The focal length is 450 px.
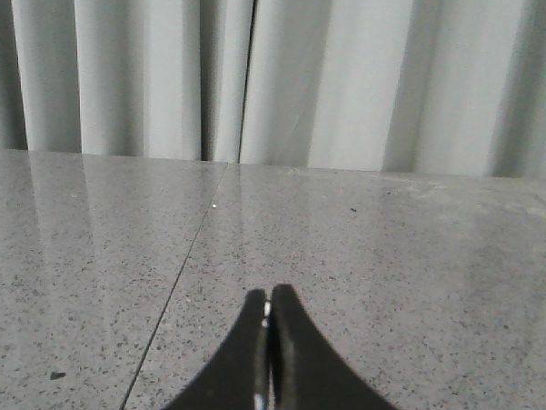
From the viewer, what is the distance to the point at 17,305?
1.000 feet

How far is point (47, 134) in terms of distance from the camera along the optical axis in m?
0.71

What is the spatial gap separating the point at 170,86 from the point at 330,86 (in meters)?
0.24

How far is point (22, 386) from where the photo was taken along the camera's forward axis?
237 mm

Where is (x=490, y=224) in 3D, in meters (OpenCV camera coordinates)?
(0.245, 0.021, 0.513)

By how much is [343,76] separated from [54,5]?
43.9 cm

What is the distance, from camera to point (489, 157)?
698mm

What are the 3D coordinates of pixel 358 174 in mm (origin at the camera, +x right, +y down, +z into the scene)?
(130, -47, 682)

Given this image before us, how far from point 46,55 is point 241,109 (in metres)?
0.30

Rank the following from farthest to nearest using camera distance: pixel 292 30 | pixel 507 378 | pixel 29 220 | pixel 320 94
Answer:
1. pixel 320 94
2. pixel 292 30
3. pixel 29 220
4. pixel 507 378

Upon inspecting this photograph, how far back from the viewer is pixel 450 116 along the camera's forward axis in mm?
689

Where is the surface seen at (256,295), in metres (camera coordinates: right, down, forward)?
(-0.004, 0.022, 0.109)

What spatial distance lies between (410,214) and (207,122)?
0.34 meters

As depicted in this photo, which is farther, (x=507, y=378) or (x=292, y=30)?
(x=292, y=30)

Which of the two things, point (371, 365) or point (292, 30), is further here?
point (292, 30)

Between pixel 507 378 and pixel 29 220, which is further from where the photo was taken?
pixel 29 220

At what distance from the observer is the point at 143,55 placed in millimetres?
654

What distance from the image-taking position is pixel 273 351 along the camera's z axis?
89mm

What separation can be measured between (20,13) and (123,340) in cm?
57.3

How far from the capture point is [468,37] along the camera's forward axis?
2.123 ft

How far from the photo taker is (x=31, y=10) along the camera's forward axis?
64.2 centimetres

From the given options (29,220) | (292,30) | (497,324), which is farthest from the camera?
(292,30)

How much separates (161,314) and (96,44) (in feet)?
1.61
